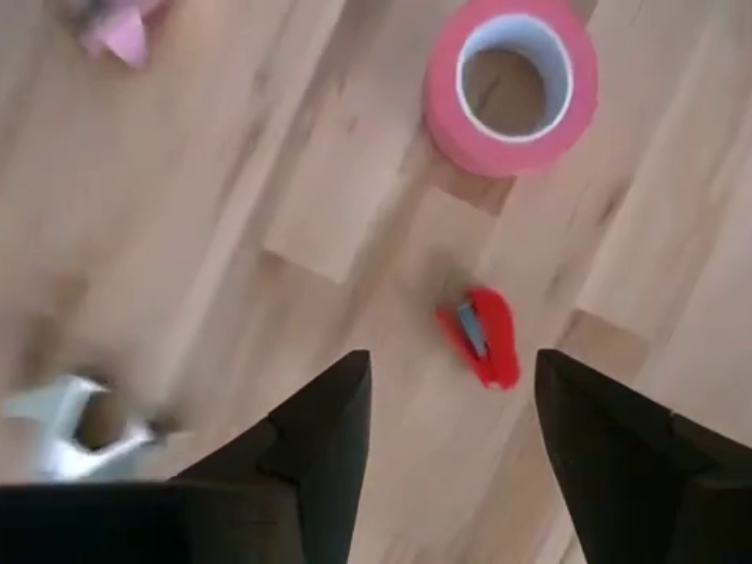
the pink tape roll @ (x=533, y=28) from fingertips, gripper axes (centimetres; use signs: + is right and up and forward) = [3.2, 7.7, 9.6]
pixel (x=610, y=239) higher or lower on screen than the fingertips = higher
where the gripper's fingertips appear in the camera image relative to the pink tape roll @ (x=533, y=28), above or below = below
